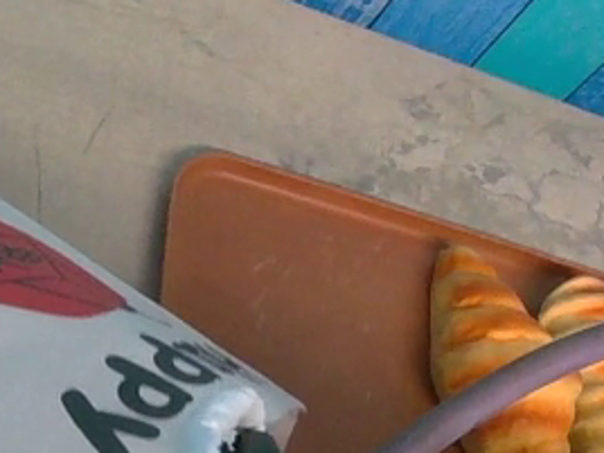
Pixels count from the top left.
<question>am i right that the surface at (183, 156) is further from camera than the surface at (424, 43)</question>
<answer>no</answer>
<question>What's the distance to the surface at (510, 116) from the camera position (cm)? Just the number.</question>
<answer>66.4</answer>
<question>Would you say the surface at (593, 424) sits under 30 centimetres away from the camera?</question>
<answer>no</answer>
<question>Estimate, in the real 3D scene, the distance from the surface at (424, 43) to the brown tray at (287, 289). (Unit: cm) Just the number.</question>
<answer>29.2</answer>
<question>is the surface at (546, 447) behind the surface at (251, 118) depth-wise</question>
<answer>no</answer>
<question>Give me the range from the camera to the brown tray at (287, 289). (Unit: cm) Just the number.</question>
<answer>47.0</answer>
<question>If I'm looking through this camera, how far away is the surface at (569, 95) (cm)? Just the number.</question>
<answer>73.9</answer>
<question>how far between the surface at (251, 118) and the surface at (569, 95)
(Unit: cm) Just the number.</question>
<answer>32.8</answer>
